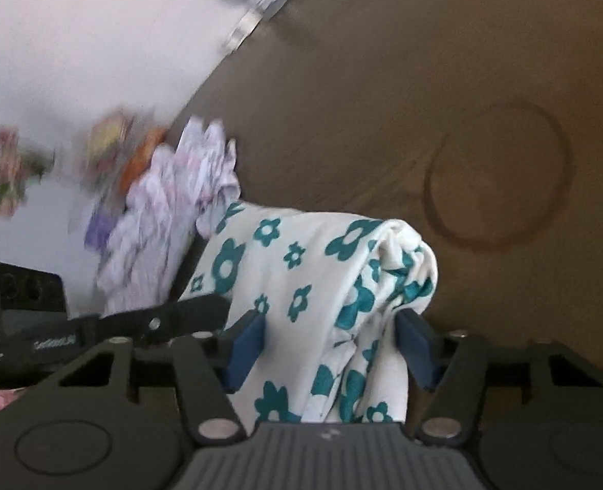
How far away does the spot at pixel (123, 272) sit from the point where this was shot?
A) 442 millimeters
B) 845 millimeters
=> A
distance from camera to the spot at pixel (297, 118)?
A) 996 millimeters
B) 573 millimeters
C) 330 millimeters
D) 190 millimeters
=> C
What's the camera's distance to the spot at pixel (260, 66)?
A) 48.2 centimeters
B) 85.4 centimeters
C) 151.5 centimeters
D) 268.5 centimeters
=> A
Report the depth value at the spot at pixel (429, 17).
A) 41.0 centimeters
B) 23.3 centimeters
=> B
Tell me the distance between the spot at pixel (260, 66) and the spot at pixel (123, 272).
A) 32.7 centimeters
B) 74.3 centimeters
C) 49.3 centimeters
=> A
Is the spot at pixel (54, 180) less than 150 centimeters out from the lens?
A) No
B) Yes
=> B
